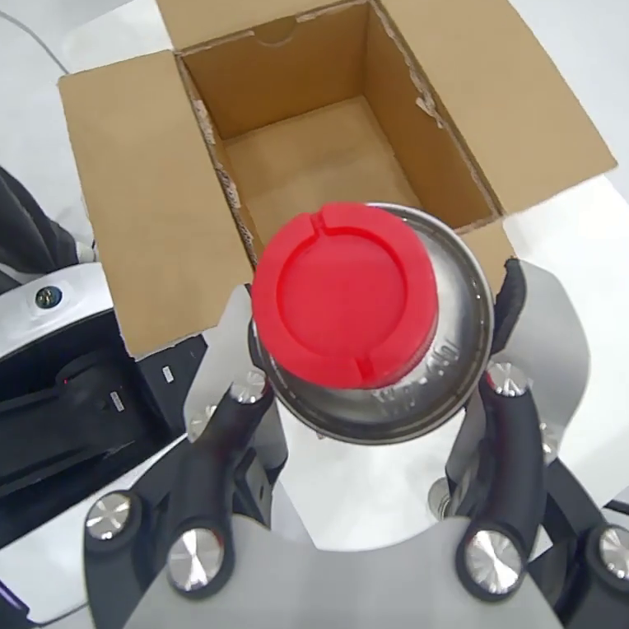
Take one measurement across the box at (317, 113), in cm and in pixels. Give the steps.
Physical span ≈ 48.3 cm
Edge pixels: (76, 163), (553, 65)
Apparent span = √((553 - 76)² + (163 - 65)²) = 487 px
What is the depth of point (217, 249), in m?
0.352
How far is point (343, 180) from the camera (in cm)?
54.3
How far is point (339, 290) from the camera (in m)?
0.081
